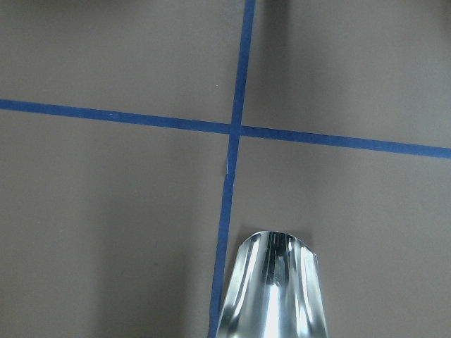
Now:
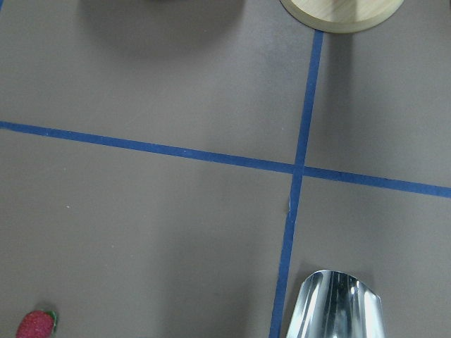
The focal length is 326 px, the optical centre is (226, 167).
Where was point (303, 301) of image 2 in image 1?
[241, 264]
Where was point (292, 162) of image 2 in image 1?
[229, 121]
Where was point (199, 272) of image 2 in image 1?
[135, 243]
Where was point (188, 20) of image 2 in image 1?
out of view
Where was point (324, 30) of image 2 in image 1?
out of view
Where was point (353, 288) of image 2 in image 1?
[291, 247]
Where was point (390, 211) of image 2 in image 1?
[328, 168]
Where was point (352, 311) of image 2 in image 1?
[290, 270]
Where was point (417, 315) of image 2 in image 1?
[353, 268]
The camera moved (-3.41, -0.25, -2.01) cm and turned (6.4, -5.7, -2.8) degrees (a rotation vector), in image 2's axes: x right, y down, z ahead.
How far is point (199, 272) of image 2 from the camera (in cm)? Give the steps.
Same point in image 1: (135, 243)
Lens distortion: small
With the camera's turn undone = (135, 243) rotated by (-6.4, 5.7, 2.8) degrees = (162, 276)
Shift in x = 162 - 199 = -37 px
Pixels from centre = 162 - 226 = -64 px
Depth = (focal length · move right - pixels from centre · move ahead) / shift = (326 · (-3.41) - (-64) · (-2.01)) / (-37) = (-1111.66 - 128.64) / (-37) = -1240.3 / (-37) = 33.5 cm
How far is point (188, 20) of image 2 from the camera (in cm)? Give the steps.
Same point in image 1: out of view, so can't triangulate
Estimated depth ≈ 38.2 cm
